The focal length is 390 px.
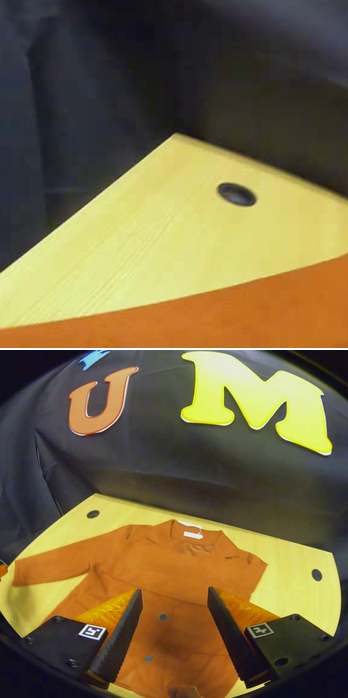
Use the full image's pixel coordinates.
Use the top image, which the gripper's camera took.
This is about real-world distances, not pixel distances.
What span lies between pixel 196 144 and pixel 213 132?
1.62 inches

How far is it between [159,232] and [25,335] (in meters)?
0.189

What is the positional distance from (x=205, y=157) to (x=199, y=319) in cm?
35.0

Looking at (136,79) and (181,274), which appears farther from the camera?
(136,79)

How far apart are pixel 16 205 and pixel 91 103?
0.243m

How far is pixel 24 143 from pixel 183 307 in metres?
0.431

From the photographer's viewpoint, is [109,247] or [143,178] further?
[143,178]

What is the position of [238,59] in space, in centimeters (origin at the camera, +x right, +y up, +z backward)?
(10.0, 17.6, -50.5)

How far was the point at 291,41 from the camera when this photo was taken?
456 millimetres

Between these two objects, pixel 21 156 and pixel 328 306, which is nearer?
pixel 328 306

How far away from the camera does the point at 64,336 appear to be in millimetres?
237

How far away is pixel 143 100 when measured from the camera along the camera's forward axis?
2.024 ft

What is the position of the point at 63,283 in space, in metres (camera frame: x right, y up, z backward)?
(-0.087, -0.100, -0.287)

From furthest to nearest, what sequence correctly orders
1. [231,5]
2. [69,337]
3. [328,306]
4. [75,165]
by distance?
1. [75,165]
2. [231,5]
3. [328,306]
4. [69,337]

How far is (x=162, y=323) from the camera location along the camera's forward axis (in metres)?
0.271

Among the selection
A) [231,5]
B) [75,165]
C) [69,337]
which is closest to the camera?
[69,337]

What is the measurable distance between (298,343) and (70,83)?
51.2cm

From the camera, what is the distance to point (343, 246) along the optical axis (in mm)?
438

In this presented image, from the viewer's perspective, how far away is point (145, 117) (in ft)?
2.082

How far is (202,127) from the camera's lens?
0.616m

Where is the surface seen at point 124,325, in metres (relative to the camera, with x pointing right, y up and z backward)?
(-0.032, -0.125, -0.260)

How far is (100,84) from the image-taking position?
23.53 inches

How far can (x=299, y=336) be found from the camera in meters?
0.285
